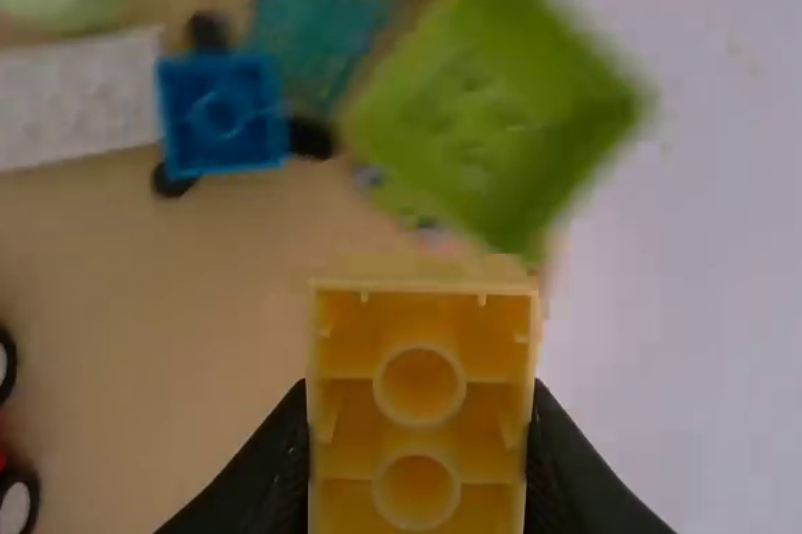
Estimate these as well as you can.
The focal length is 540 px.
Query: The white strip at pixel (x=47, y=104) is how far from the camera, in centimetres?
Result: I'd say 16.4 cm.
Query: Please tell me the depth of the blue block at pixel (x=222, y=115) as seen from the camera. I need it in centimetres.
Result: About 15.9 cm from the camera.
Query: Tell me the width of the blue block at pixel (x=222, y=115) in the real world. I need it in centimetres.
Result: 3.5 cm or so.
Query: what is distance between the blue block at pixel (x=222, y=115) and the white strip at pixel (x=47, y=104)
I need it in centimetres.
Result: About 5.6 cm, straight-line.
